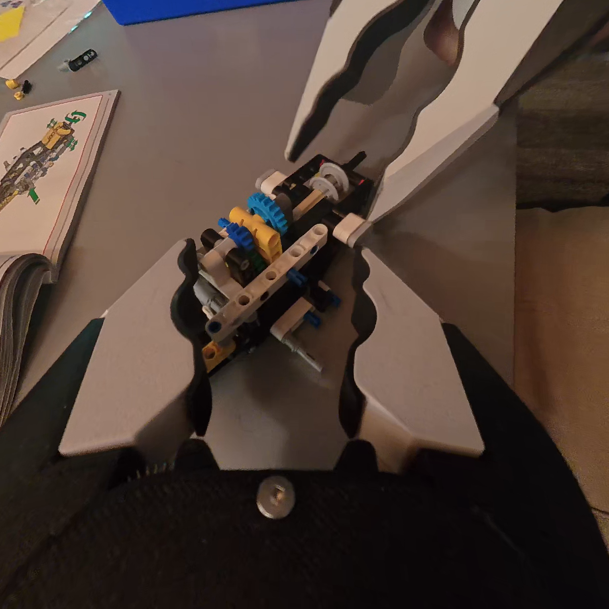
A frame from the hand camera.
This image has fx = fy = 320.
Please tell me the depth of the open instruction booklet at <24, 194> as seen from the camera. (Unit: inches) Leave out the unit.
9.2
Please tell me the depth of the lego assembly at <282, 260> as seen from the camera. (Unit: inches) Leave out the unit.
5.4
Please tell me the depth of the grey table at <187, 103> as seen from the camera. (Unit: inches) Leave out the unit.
9.8
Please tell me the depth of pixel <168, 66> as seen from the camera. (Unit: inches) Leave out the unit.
10.7
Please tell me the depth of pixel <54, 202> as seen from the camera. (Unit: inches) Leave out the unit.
8.9
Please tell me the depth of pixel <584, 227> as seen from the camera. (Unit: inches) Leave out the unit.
8.4
